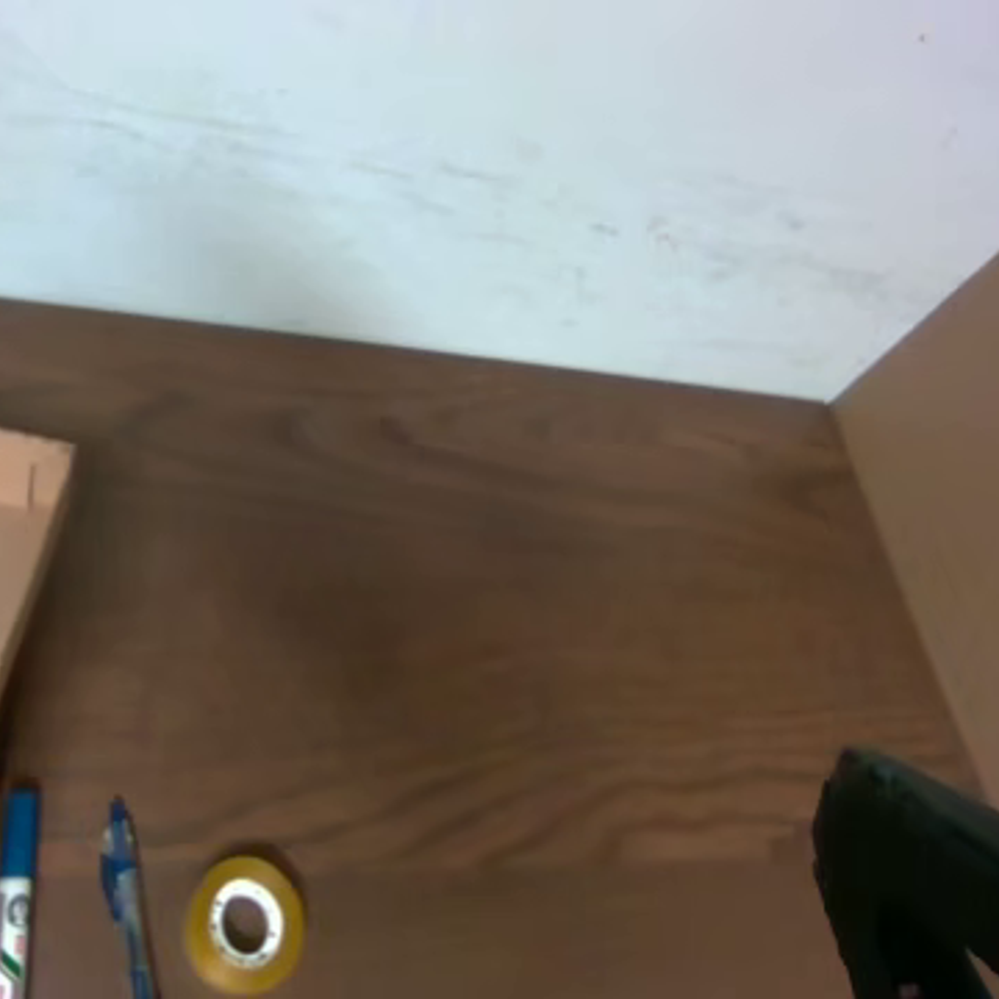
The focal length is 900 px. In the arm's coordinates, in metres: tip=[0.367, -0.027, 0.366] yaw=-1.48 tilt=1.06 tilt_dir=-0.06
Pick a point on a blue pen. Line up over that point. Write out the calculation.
Blue pen: at (6, 928)
Going straight down, the gripper lands: below the image
Gap right in the image ≈ -0.075 m
Gap up in the image ≈ 0.042 m
Image right, in the arm's axes = (cos(yaw), sin(yaw)) = (cos(-1.48), sin(-1.48)) = (0.091, -0.996)
Image up, in the arm's axes = (-sin(yaw), cos(yaw)) = (0.996, 0.091)
Move = gap right × image right + gap up × image up = -0.075 × (0.091, -0.996) + 0.042 × (0.996, 0.091) = (0.035, 0.079) m
Goal = tip + move = (0.367, -0.027) + (0.035, 0.079) = (0.402, 0.052) m
Distance to move = √(0.035² + 0.079²) = 0.086 m
Lined up before the move (within 0.02 m)? 0.086 ≥ 0.02, so no
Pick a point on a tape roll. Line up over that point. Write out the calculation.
Tape roll: at (248, 958)
Going straight down, the gripper lands: below the image
Gap right in the image ≈ 0.031 m
Gap up in the image ≈ 0.034 m
Image right, in the arm's axes = (cos(yaw), sin(yaw)) = (cos(-1.48), sin(-1.48)) = (0.091, -0.996)
Image up, in the arm's axes = (-sin(yaw), cos(yaw)) = (0.996, 0.091)
Move = gap right × image right + gap up × image up = 0.031 × (0.091, -0.996) + 0.034 × (0.996, 0.091) = (0.037, -0.028) m
Goal = tip + move = (0.367, -0.027) + (0.037, -0.028) = (0.404, -0.055) m
Distance to move = √(0.037² + (-0.028)²) = 0.046 m
Lined up before the move (within 0.02 m)? 0.046 ≥ 0.02, so no
